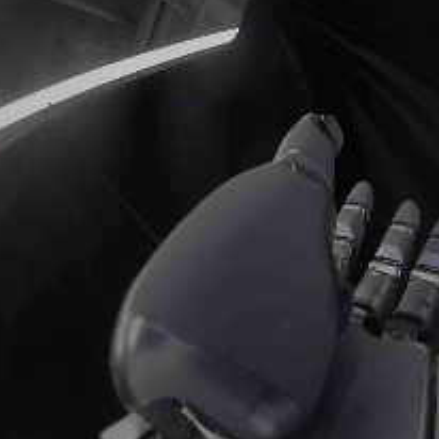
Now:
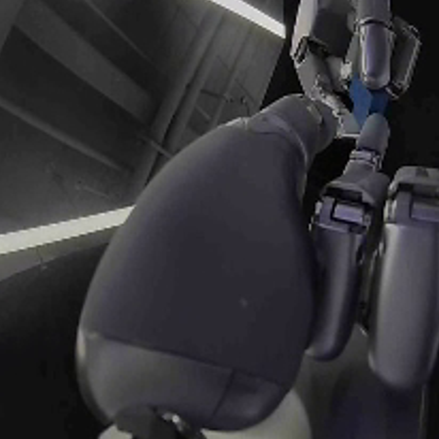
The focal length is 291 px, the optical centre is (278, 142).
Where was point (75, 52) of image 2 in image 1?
out of view
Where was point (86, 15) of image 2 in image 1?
out of view
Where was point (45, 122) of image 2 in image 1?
out of view
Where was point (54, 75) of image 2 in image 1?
out of view
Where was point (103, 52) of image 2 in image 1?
out of view
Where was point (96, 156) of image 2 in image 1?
[99, 12]
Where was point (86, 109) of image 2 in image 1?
out of view
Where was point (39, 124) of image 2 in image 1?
out of view
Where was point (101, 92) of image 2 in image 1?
out of view
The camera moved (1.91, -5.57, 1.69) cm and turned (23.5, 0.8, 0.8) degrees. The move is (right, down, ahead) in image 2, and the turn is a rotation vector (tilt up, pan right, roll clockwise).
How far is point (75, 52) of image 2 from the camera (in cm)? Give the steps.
In image 1: out of view, so can't triangulate
Estimated depth: about 182.7 cm
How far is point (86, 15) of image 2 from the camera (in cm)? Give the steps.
In image 1: out of view, so can't triangulate
Estimated depth: about 180.0 cm
